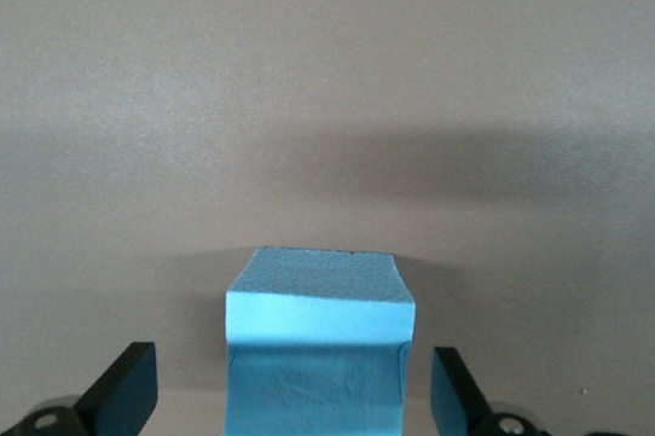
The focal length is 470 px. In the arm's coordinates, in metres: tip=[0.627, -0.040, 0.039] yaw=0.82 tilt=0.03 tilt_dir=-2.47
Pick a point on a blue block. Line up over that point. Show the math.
Blue block: at (318, 319)
Where the gripper would land: (294, 374)
Offset right in the image: about 0.009 m
Offset up in the image: about 0.025 m
Image right, in the arm's axes = (cos(yaw), sin(yaw)) = (cos(0.82), sin(0.82)) = (0.682, 0.731)
Image up, in the arm's axes = (-sin(yaw), cos(yaw)) = (-0.731, 0.682)
Move = offset right * image right + offset up * image up = 0.009 * (0.682, 0.731) + 0.025 * (-0.731, 0.682) = (-0.012, 0.024) m
New position = tip + move = (0.627, -0.040) + (-0.012, 0.024) = (0.615, -0.016) m
Length of the move = sqrt((-0.012)^2 + 0.024^2) = 0.027 m
Lined up before the move (within 0.02 m)? 0.027 >= 0.02, so no
